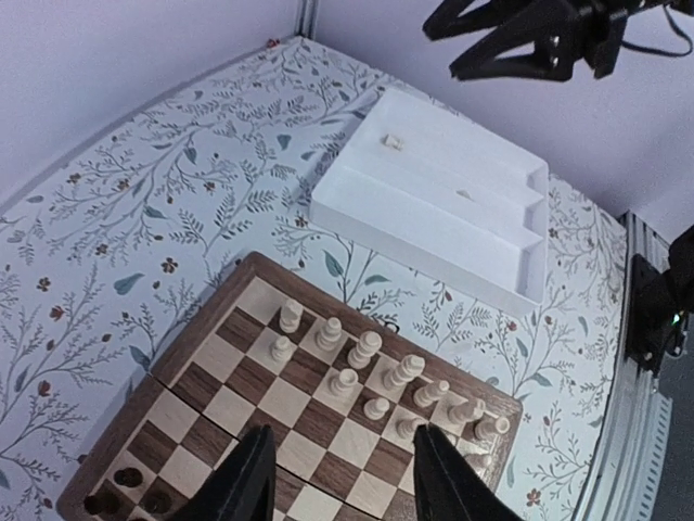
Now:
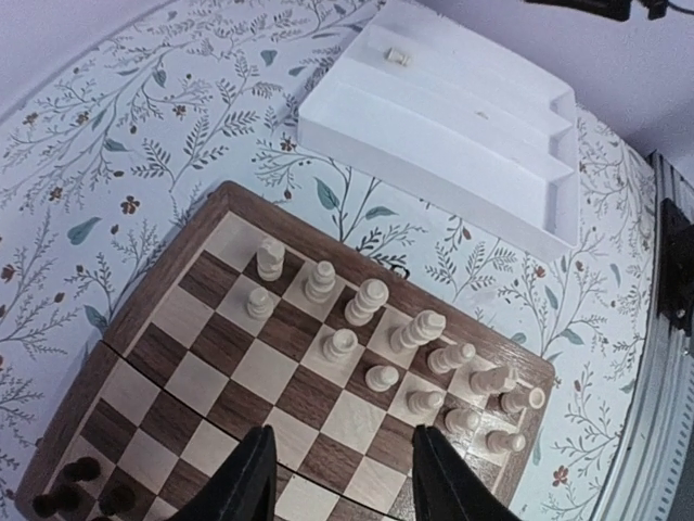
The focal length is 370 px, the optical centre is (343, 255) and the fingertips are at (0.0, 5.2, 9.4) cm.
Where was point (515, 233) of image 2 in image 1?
[490, 295]
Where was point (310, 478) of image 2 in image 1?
[319, 487]
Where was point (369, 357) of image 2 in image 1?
[366, 393]
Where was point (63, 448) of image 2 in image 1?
[110, 460]
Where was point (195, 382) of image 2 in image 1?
[228, 409]
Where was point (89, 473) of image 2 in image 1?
[132, 481]
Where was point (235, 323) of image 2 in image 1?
[261, 365]
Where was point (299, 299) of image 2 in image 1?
[312, 347]
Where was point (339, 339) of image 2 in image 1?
[343, 376]
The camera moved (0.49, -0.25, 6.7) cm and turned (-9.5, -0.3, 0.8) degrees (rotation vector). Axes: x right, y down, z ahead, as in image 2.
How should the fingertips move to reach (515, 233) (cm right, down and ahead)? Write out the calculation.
Match in image 1: (490, 295)
Lens distortion: too large to triangulate
Depth ≈ 29.3 cm
Right of the camera ≈ 14.7 cm
Down from the camera ≈ -1.8 cm
Offset = (right, down, depth) − fingertips = (14.7, -1.8, 29.3) − (0.0, 5.2, 9.4) = (14.7, -7.0, 19.9) cm
Between the fingers? no
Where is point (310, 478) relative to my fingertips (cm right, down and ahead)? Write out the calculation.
Match in image 1: (319, 487)
Lens distortion: too large to triangulate
Depth ≈ 18.7 cm
Right of the camera ≈ -1.9 cm
Down from the camera ≈ 12.8 cm
Offset = (right, down, depth) − fingertips = (-1.9, 12.8, 18.7) − (0.0, 5.2, 9.4) = (-1.9, 7.6, 9.3) cm
Between the fingers? no
